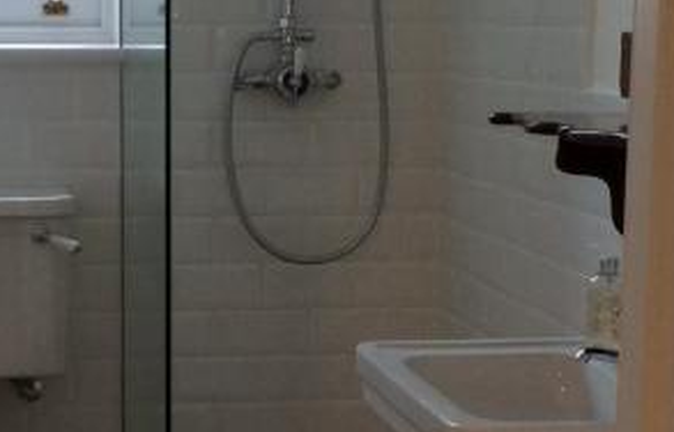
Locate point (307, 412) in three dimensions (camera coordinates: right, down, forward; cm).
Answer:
(-6, 43, 399)

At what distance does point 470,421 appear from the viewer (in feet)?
7.21

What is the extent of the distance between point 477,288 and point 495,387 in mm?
1169

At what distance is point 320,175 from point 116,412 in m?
0.68

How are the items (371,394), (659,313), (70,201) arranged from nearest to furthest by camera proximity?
(659,313) < (371,394) < (70,201)

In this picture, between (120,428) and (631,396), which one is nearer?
(631,396)

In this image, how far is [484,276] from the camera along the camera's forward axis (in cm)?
374

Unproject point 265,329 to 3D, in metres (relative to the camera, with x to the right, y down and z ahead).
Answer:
(-0.15, 0.24, 3.96)

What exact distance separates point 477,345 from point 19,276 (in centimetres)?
134

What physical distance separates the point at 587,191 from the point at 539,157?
0.26m

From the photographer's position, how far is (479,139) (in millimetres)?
3763

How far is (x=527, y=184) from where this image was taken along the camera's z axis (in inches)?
137

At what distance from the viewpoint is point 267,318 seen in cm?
396

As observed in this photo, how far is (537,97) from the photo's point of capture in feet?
11.3

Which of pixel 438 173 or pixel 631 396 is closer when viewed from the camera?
pixel 631 396

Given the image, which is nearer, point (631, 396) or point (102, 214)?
point (631, 396)

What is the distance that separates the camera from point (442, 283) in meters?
4.02

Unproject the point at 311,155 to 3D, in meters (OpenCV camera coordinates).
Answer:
(-0.05, -0.13, 3.93)

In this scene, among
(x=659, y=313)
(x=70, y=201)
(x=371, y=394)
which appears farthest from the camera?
(x=70, y=201)

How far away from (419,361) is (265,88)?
141 centimetres

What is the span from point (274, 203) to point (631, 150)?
8.62ft

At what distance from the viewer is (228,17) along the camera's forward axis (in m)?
3.87

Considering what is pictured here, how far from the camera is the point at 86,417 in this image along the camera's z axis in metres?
3.97
